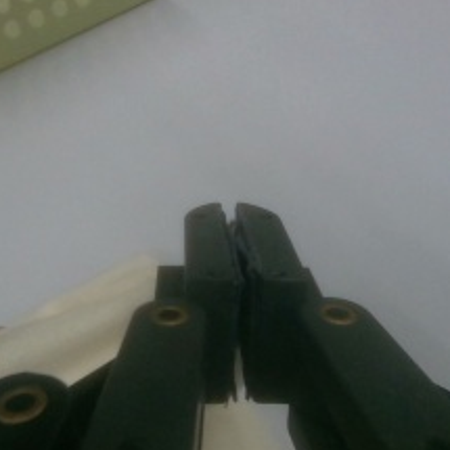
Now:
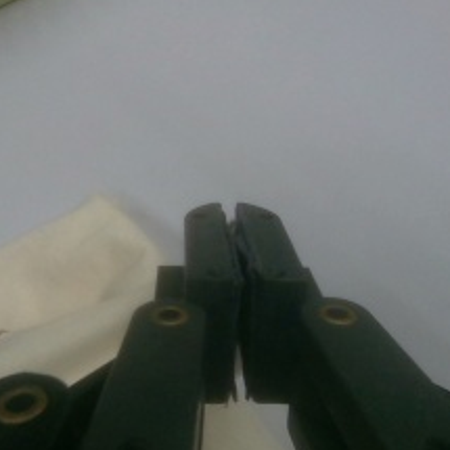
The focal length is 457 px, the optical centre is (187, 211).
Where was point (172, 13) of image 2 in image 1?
[232, 65]
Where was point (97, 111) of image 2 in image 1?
[156, 171]
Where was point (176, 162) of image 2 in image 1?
hidden
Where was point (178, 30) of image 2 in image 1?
[239, 84]
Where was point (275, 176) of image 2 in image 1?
[345, 259]
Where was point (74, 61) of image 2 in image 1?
[131, 112]
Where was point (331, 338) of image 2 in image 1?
on the gripper
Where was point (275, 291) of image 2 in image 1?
on the gripper
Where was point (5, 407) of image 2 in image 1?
on the gripper
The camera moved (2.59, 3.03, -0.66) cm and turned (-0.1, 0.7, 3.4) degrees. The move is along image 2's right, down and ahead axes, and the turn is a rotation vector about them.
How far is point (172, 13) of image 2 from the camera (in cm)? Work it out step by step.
Same point in image 1: (232, 65)
Lens distortion: small
With the camera's turn undone = (232, 65) rotated by (0.1, -0.7, -3.4) degrees = (218, 62)
Disparity in y = 62 - 13 = 49 px
Pixels from centre = 62 - 211 = -149 px
Depth = (focal length * move down - pixels from centre * move ahead) / disparity = (457 * 3.03 - (-149) * (-0.66)) / 49 = (1384.71 - 98.34) / 49 = 1286.37 / 49 = 26.3 cm
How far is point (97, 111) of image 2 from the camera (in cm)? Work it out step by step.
Same point in image 1: (156, 171)
Lens distortion: small
With the camera's turn undone = (156, 171) rotated by (0.1, -0.7, -3.4) degrees = (148, 172)
Disparity in y = 172 - 111 = 61 px
Pixels from centre = 172 - 211 = -39 px
Depth = (focal length * move down - pixels from centre * move ahead) / disparity = (457 * 3.03 - (-39) * (-0.66)) / 61 = (1384.71 - 25.74) / 61 = 1358.97 / 61 = 22.3 cm
